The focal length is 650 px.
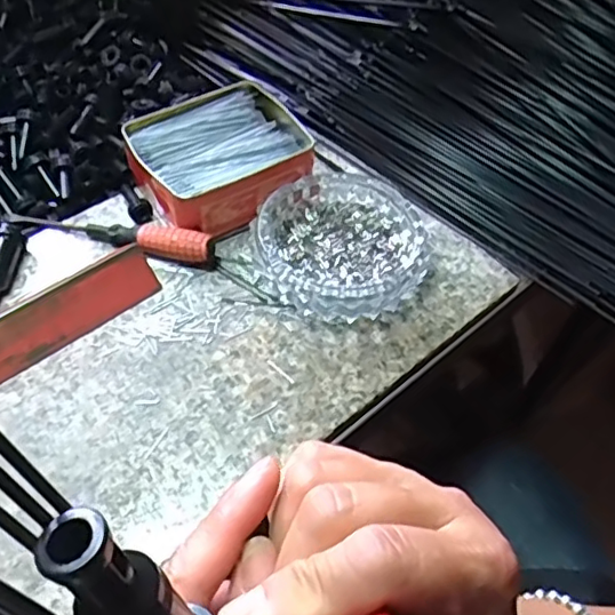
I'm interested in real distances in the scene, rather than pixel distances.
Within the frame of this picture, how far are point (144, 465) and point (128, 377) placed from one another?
0.06 meters

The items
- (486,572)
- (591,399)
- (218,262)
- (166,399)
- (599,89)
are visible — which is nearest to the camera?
(486,572)

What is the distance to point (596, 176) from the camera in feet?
1.77

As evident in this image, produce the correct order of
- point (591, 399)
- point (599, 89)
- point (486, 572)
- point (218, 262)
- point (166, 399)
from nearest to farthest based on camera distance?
point (486, 572)
point (166, 399)
point (218, 262)
point (599, 89)
point (591, 399)

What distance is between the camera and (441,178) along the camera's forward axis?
1.815 feet

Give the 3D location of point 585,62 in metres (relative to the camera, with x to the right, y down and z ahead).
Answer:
(0.257, -0.227, 0.605)

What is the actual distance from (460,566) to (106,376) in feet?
0.98

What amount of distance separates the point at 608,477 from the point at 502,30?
103.6 cm

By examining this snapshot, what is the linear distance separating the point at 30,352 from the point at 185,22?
39.7cm

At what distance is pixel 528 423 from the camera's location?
4.276 feet

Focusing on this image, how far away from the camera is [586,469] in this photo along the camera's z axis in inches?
52.78

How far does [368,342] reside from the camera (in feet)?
1.45

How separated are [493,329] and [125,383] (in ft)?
2.95

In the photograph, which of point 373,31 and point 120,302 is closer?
point 120,302

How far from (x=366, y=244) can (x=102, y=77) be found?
0.826ft

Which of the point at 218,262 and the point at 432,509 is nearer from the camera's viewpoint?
the point at 432,509

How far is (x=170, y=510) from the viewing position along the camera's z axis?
14.35 inches

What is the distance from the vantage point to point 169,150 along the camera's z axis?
0.49m

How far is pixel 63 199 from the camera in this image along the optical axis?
50.4 cm

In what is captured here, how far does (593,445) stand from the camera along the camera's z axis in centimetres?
131.1

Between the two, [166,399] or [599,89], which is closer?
[166,399]

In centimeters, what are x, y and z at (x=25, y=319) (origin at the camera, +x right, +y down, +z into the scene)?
(-18.0, 0.8, 41.8)

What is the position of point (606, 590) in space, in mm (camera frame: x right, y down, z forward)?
(222, 210, 485)
